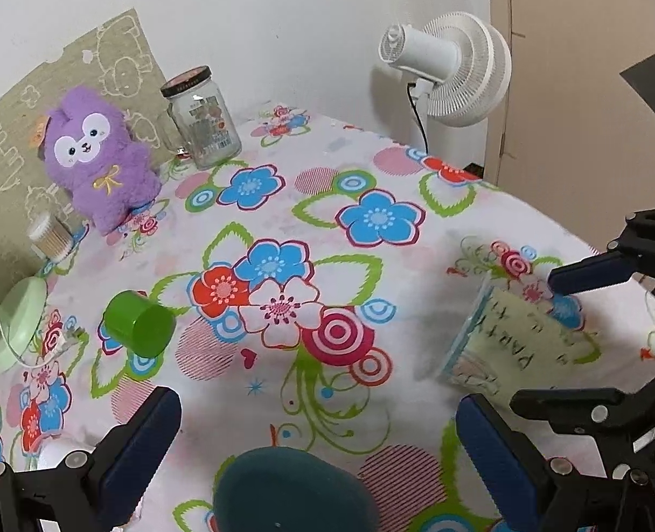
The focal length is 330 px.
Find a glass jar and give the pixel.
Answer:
(203, 121)

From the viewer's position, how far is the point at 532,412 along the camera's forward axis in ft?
0.385

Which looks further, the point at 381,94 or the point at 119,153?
the point at 381,94

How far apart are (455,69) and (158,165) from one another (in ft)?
2.035

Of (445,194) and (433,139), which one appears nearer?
(445,194)

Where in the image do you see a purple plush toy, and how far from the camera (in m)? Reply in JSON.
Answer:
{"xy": [98, 156], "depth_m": 0.355}

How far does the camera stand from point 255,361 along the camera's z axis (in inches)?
9.69

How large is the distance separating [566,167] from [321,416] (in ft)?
4.157

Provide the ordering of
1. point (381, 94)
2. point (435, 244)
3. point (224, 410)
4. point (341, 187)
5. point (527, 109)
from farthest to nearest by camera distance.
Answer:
1. point (527, 109)
2. point (381, 94)
3. point (341, 187)
4. point (435, 244)
5. point (224, 410)

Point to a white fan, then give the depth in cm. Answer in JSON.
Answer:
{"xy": [453, 65], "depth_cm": 57.3}

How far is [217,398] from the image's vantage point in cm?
23.1

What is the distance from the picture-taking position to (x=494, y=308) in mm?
164

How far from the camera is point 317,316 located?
0.857 feet

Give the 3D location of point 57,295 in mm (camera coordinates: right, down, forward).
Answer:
(-391, 33, 361)

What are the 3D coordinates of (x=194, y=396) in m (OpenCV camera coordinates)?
(-0.106, 0.103, 0.235)

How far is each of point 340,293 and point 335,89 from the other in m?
0.591

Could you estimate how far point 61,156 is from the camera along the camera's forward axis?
0.332 metres

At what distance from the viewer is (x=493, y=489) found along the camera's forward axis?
72 mm

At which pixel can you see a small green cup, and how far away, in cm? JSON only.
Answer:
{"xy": [138, 324], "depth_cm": 23.8}

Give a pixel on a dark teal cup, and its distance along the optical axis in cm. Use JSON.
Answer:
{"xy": [294, 515], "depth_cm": 8.8}

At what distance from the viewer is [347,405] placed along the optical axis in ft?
0.697
